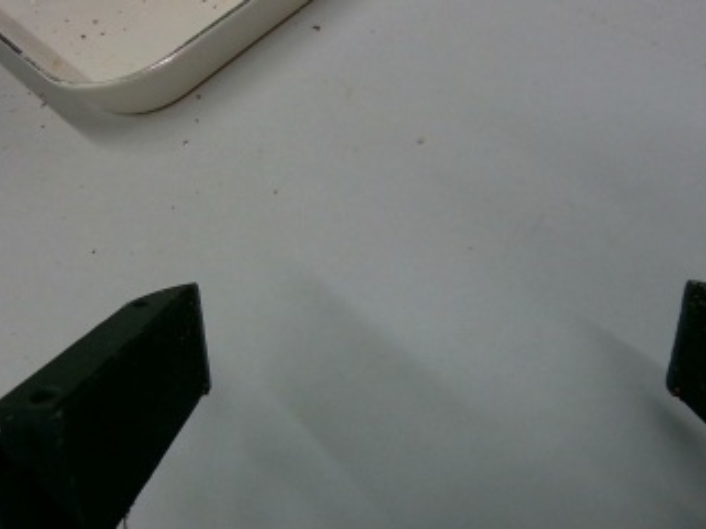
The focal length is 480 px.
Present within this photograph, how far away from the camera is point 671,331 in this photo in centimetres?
10.5

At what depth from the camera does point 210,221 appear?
0.145 meters

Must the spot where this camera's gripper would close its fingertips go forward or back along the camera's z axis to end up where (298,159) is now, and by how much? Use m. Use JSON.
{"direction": "forward", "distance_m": 0.040}

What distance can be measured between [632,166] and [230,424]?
12.6cm

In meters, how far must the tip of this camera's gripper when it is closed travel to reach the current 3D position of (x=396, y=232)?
0.026

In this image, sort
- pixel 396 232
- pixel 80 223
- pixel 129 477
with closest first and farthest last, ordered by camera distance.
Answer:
pixel 129 477 → pixel 396 232 → pixel 80 223

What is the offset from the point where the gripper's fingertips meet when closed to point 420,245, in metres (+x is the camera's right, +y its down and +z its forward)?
(0.000, -0.011, 0.017)

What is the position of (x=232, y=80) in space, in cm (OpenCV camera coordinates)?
(-4.2, -6.6, 17.4)

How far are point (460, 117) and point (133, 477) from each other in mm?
126

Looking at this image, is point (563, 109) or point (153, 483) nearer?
point (153, 483)

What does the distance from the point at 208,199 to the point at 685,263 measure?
13.3 cm

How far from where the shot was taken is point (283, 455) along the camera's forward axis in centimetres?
10.9

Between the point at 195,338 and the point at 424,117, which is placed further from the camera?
the point at 424,117

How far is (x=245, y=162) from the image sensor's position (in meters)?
0.154

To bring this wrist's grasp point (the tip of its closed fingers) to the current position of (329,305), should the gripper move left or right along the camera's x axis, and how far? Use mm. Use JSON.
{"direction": "left", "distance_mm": 24}

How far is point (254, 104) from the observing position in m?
0.166

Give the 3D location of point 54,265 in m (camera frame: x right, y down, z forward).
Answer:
(-0.087, 0.000, 0.147)

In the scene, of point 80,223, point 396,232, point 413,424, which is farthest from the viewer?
point 80,223

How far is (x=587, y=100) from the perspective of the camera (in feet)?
0.467

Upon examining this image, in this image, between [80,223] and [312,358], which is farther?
[80,223]

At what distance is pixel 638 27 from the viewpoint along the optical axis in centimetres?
15.3

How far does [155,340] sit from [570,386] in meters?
0.085

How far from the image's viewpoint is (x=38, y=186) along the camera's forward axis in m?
0.165

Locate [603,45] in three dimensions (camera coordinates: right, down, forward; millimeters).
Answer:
(83, -73, 152)

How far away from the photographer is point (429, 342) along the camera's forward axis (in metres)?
0.115

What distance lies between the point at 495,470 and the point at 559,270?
0.168 ft

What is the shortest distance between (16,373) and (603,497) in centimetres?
14.4
